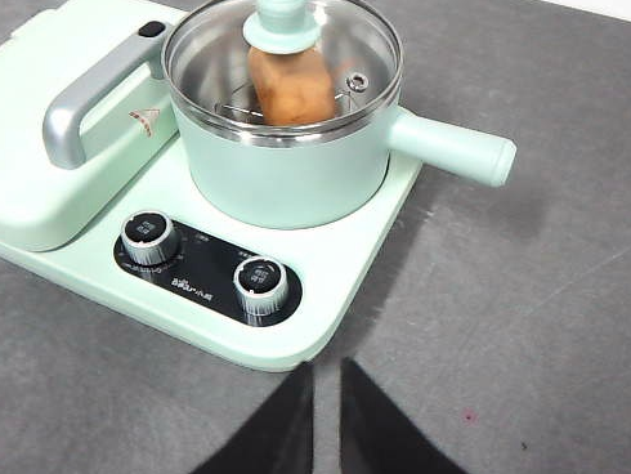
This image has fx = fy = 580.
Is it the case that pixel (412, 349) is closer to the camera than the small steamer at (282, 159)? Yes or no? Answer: no
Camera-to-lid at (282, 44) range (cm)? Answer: 36 cm
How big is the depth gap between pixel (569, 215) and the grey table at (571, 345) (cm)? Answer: 7 cm
